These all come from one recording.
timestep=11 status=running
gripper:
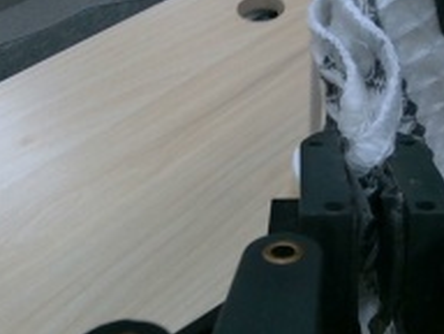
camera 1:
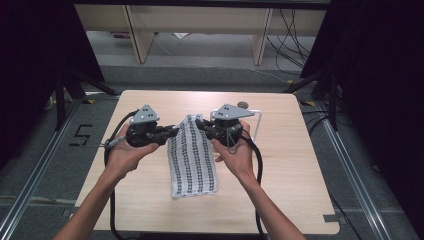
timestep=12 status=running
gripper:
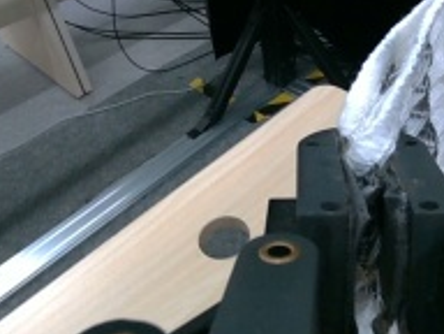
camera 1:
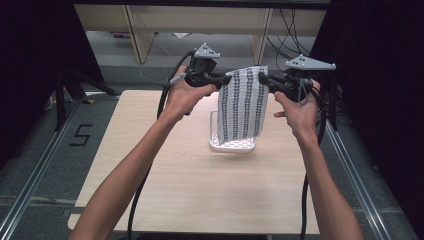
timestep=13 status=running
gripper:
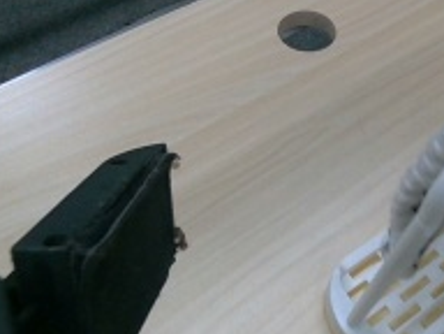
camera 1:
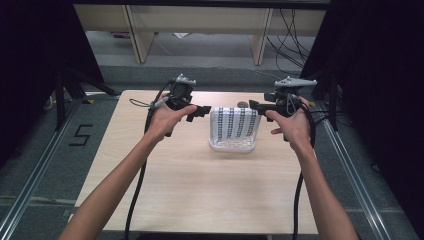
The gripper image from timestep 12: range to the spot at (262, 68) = 1.72 m
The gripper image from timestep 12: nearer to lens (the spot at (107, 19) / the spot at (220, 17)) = The spot at (220, 17)
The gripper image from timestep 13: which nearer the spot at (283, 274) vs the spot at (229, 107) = The spot at (283, 274)
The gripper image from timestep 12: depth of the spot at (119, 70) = 1.85 m
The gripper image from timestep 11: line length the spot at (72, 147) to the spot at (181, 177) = 0.10 m
